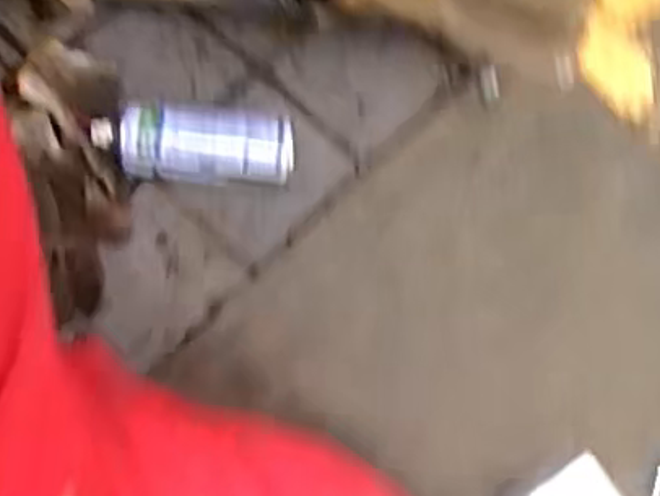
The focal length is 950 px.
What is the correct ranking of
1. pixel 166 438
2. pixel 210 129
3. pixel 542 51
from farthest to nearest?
pixel 210 129 → pixel 542 51 → pixel 166 438

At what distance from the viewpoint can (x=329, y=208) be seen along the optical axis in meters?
0.935

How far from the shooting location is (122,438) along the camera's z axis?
536 millimetres

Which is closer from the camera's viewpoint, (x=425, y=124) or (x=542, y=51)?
(x=542, y=51)

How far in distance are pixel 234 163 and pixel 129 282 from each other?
0.148 meters

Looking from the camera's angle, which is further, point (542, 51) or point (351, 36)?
point (351, 36)

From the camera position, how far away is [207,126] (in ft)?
2.874

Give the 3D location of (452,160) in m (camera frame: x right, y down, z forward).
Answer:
(0.121, -0.088, 0.955)

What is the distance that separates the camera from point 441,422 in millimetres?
938

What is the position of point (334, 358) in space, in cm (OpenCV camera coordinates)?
(0.3, 11.0, 95.8)

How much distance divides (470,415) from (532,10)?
0.417 meters

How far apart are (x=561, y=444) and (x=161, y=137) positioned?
46.7 centimetres

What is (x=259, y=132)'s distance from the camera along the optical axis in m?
0.878

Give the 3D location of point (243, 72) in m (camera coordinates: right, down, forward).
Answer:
(-0.088, -0.179, 0.958)

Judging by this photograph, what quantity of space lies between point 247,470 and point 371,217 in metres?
0.431

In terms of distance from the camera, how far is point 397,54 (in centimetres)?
96.6

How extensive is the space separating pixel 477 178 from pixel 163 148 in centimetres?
31.0

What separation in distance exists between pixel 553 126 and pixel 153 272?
416mm

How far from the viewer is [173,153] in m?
0.874

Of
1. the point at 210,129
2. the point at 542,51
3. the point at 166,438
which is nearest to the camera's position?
the point at 166,438

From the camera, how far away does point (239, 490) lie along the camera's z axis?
22.09 inches

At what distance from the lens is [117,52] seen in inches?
38.01

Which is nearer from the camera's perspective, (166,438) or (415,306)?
(166,438)
